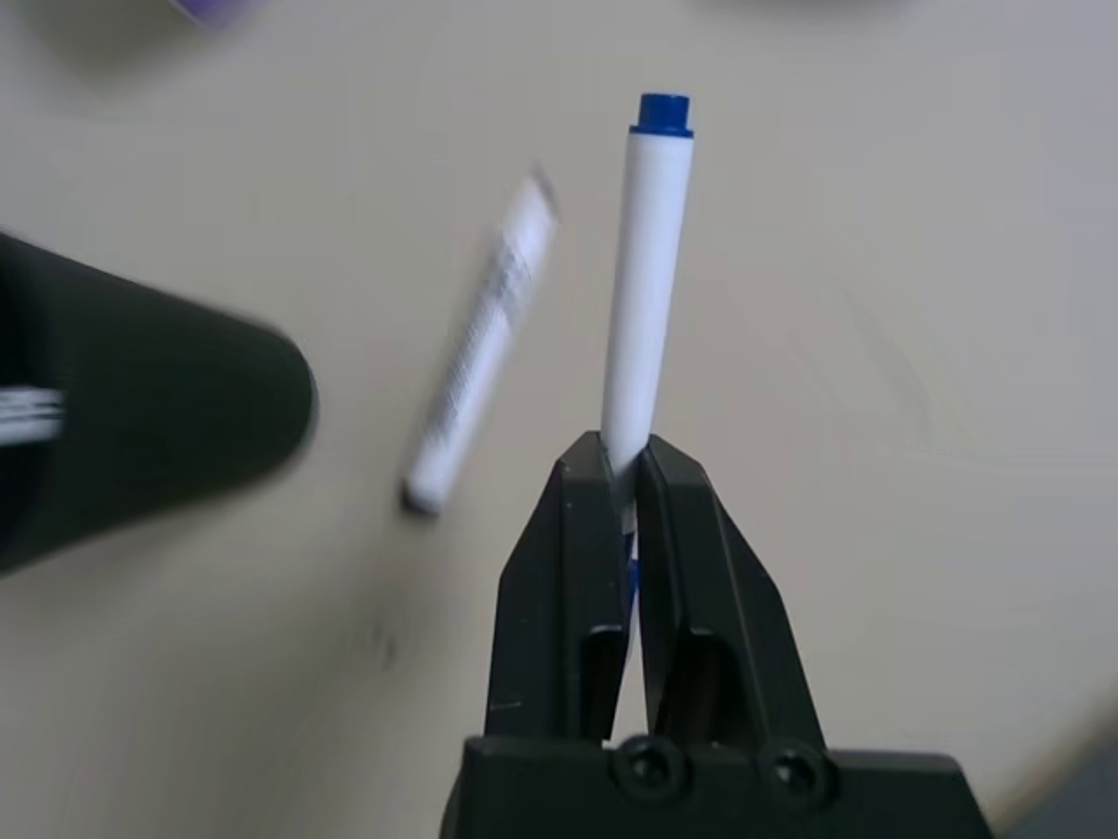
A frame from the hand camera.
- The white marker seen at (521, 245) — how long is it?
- About 121mm.
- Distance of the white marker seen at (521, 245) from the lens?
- About 226mm.
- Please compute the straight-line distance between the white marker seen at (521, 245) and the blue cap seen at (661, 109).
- About 129mm.
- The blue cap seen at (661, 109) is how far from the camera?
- About 100mm.
